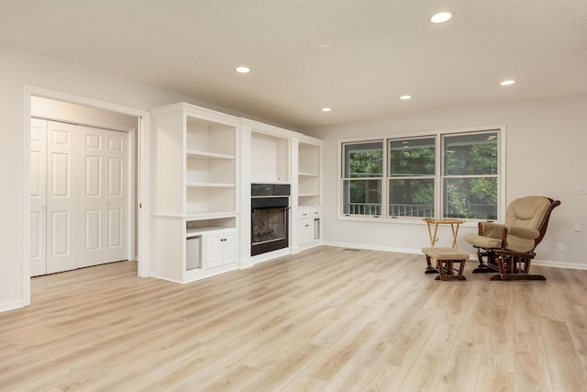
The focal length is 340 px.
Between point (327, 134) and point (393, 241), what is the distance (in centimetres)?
251

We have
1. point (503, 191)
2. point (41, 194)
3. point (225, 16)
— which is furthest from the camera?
point (503, 191)

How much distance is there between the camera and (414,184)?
6.11 meters

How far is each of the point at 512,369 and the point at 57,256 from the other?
5.25m

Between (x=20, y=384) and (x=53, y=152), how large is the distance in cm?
359

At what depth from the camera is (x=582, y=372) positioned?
205 cm

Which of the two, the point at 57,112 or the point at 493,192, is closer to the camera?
the point at 57,112

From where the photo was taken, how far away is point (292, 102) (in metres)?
5.21

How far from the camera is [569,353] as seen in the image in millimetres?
2287

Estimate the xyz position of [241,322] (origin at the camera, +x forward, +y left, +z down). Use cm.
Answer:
(284, 44, 107)

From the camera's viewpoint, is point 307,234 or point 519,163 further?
point 307,234

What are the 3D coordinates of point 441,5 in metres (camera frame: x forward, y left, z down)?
(2.46, -1.08, -1.39)

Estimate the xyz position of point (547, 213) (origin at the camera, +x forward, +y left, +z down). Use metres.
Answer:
(4.28, -3.22, 0.22)

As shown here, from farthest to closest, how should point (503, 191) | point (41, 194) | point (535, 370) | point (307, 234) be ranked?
point (307, 234)
point (503, 191)
point (41, 194)
point (535, 370)

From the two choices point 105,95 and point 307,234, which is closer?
point 105,95

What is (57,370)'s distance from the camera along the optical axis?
81.8 inches

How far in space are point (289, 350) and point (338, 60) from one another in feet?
9.15

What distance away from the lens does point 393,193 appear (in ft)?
20.7

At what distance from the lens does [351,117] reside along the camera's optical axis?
6.27 meters

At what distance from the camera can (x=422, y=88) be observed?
447 cm

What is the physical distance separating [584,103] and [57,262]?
768cm

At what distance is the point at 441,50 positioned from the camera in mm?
3254

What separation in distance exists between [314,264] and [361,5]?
357 cm
